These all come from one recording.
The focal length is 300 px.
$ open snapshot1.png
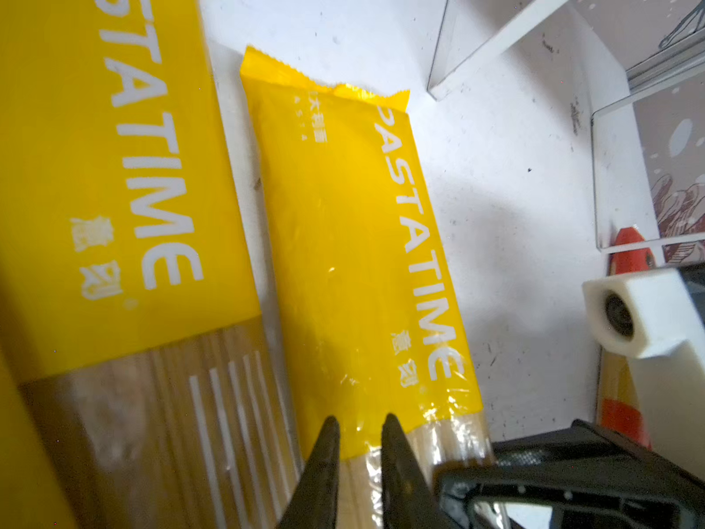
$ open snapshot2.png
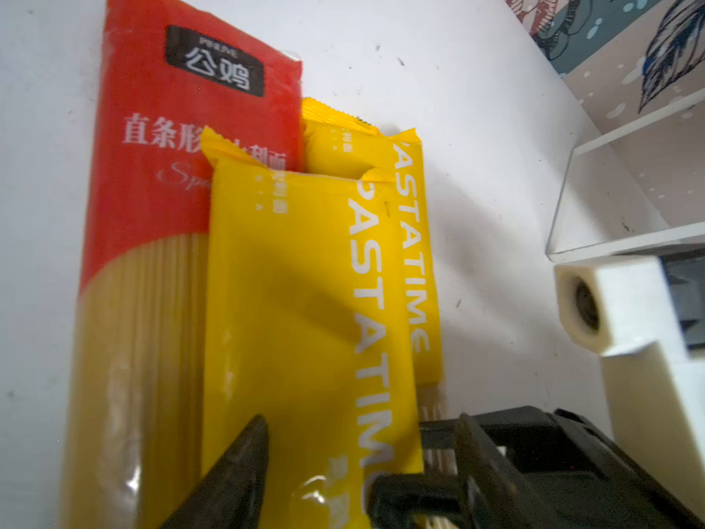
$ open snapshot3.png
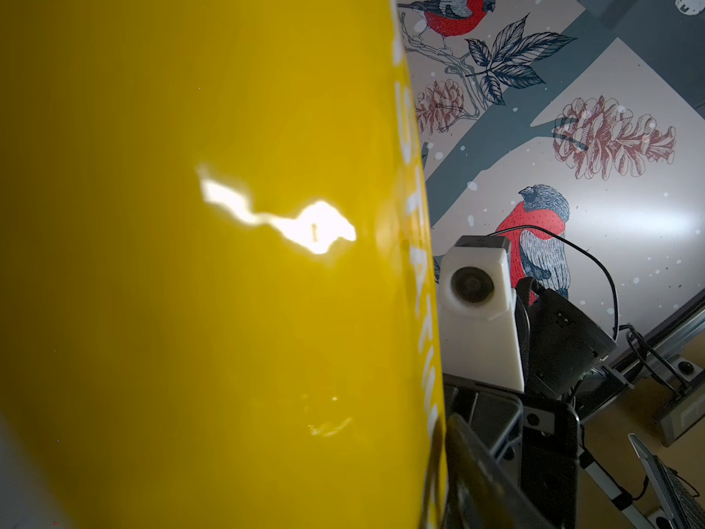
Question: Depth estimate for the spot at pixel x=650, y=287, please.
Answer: 64.0 cm.

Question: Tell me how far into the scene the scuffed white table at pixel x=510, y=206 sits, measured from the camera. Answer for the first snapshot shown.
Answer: 25.6 cm.

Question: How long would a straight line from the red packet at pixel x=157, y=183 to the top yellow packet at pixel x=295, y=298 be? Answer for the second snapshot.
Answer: 6.5 cm.

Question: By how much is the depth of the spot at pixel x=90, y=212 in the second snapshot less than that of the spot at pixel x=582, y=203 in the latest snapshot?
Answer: 54.0 cm.

